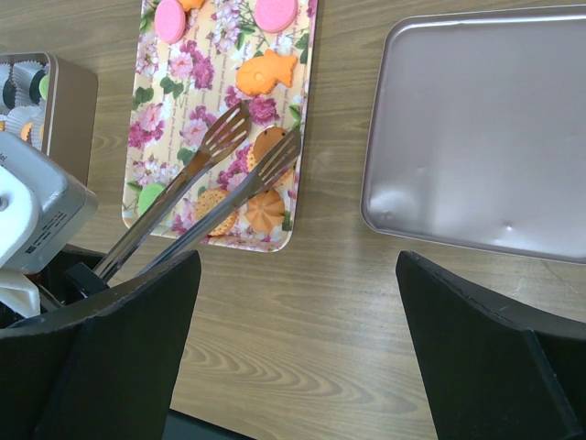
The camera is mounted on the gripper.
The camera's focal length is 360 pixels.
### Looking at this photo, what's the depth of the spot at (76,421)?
2.9 inches.

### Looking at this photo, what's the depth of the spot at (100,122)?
17.4 inches.

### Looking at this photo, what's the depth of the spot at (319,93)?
13.1 inches.

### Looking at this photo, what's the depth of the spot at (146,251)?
16.3 inches.

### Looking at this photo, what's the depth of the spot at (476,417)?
3.5 inches.

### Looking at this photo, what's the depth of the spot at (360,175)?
12.6 inches.

